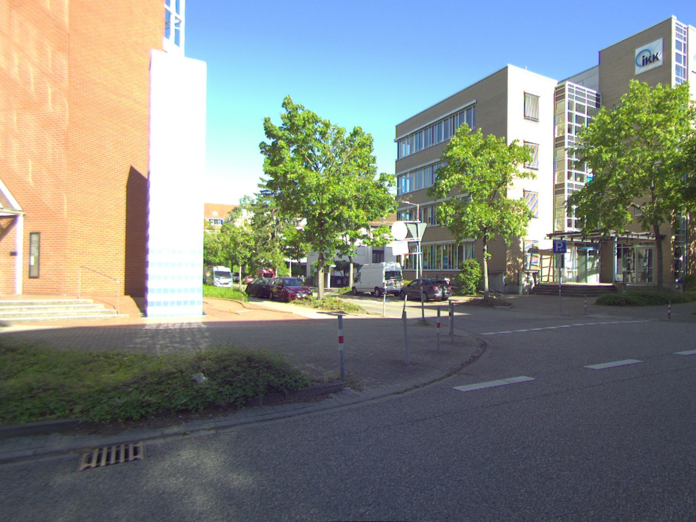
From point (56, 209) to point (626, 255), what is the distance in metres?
39.7

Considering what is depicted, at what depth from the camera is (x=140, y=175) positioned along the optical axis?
19879 mm

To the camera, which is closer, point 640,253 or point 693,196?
point 693,196

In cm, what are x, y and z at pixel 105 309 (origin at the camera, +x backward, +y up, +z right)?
(-1401, -147, -765)

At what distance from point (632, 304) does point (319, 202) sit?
15.3 metres

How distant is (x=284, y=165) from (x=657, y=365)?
1585 centimetres

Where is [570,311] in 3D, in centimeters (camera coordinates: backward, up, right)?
(-1833, -214, 980)

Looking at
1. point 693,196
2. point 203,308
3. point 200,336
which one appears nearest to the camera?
point 200,336

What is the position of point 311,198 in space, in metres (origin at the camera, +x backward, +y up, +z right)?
(-20.14, 2.82, -1.66)

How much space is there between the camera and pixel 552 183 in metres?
34.2

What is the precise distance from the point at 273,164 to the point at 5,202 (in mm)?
10234

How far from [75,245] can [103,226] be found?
1.37 metres

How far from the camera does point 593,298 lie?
21.1 meters

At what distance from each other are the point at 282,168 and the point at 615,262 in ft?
95.6

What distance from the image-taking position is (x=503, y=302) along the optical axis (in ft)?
71.9

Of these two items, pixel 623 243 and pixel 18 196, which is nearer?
pixel 18 196

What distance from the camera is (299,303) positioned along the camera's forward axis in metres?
20.2

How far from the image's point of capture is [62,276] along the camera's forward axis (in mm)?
16371

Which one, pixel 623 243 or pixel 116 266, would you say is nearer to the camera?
pixel 116 266

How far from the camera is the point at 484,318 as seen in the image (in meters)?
15.1

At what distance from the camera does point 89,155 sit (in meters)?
17.4

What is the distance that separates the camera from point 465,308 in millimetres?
18894

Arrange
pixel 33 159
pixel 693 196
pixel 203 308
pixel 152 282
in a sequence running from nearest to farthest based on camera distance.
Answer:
pixel 152 282
pixel 203 308
pixel 33 159
pixel 693 196
